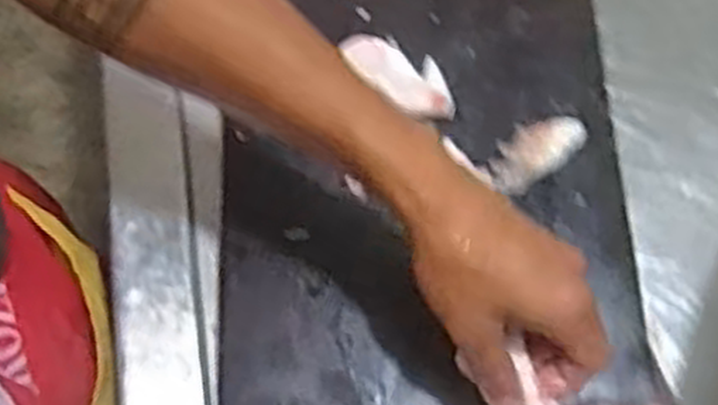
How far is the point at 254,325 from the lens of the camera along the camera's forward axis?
2.012 ft

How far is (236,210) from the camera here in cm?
62.9

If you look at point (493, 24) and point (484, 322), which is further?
point (493, 24)

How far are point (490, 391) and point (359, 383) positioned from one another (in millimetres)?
93

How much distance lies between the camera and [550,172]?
641mm

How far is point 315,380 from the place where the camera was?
59.8cm

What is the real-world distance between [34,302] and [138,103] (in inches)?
5.78

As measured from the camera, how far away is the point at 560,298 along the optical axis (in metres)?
0.480

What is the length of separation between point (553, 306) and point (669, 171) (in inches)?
9.07

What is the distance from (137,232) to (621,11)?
1.218 feet

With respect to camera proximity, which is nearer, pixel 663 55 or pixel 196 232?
pixel 196 232

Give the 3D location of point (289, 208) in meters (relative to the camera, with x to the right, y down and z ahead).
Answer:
(-0.043, 0.003, 0.624)

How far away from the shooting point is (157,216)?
0.626 metres

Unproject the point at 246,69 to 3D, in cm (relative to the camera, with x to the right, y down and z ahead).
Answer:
(-5.1, -6.0, 45.4)

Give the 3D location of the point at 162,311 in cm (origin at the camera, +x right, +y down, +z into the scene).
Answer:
(-11.9, 6.6, 61.3)

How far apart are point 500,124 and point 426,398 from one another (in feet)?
0.606

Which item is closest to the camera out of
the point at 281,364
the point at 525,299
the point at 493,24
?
the point at 525,299

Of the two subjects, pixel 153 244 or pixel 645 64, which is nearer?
pixel 153 244

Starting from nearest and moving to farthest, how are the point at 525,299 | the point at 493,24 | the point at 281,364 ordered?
the point at 525,299 < the point at 281,364 < the point at 493,24

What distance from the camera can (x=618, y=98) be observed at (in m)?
0.684

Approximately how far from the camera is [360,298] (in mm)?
600

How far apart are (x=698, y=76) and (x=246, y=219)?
1.088 feet

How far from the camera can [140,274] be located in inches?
24.22
